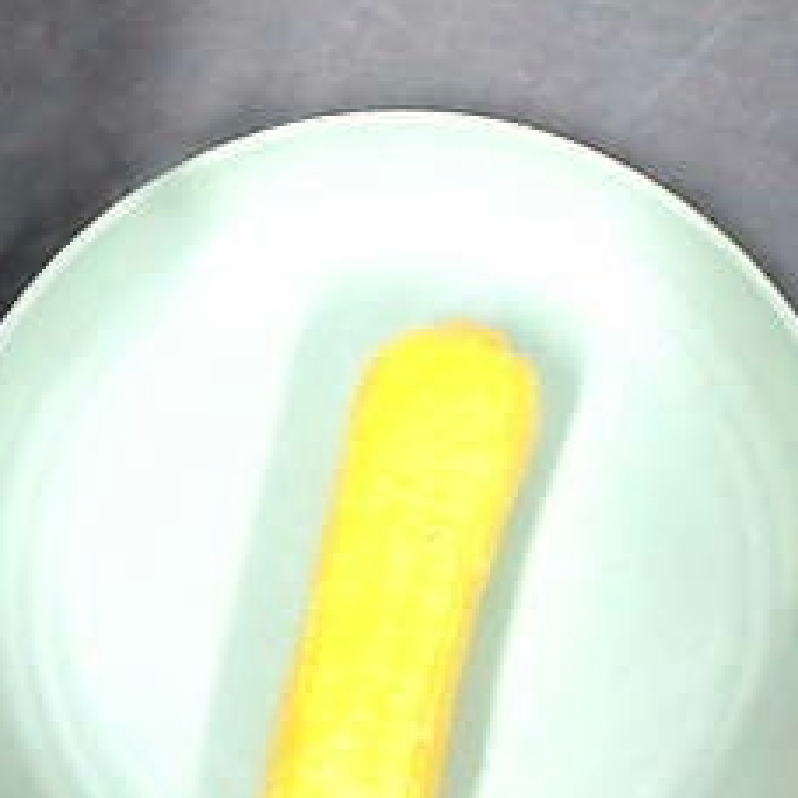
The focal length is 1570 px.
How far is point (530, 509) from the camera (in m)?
0.352
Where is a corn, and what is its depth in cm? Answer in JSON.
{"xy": [442, 425], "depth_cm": 32.2}
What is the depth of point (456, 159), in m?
0.369
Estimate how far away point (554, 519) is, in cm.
35.0
